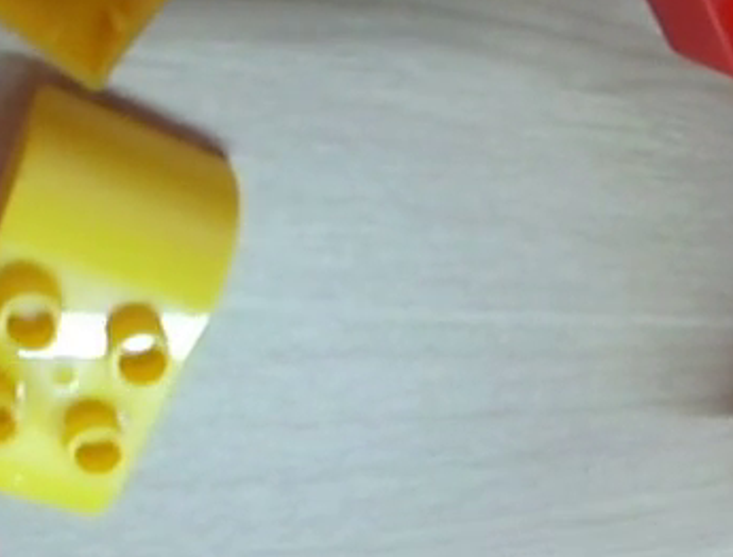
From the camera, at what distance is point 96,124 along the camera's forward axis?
0.11m

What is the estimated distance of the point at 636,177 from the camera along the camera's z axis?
161mm

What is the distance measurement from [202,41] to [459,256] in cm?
5.9

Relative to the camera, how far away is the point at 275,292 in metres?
0.14

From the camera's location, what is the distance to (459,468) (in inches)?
7.03

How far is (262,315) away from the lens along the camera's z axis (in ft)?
0.47

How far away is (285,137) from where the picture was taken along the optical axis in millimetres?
131

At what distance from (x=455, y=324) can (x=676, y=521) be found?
10.8 centimetres

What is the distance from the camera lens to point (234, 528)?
0.16m

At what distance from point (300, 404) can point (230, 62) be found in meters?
0.06

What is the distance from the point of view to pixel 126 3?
9.3 centimetres

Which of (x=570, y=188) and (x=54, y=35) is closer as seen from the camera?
(x=54, y=35)

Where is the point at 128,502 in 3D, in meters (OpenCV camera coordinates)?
(-0.042, 0.040, 0.152)

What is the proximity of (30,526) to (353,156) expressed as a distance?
86 mm

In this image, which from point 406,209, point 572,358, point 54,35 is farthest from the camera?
point 572,358

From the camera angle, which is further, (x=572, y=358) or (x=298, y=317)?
(x=572, y=358)

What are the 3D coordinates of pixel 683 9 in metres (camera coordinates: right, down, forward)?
(0.052, -0.043, 0.134)

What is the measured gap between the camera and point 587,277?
16.7 centimetres

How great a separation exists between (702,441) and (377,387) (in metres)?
0.10

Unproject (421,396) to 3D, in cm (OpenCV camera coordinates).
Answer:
(1.0, 2.2, 16.6)

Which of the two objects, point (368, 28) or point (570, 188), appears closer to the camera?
point (368, 28)

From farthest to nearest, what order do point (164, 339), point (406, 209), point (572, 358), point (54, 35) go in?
point (572, 358) → point (406, 209) → point (164, 339) → point (54, 35)
